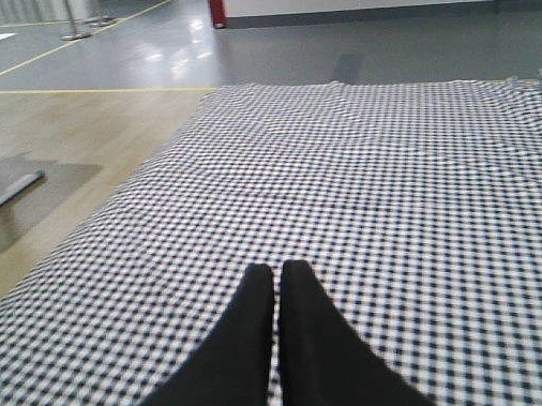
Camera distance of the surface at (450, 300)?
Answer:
Somewhere near 30.1 inches.
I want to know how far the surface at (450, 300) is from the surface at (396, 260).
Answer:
That's roughly 4.6 inches.
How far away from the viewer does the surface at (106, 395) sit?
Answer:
The camera is 27.4 inches from the surface at (106, 395).
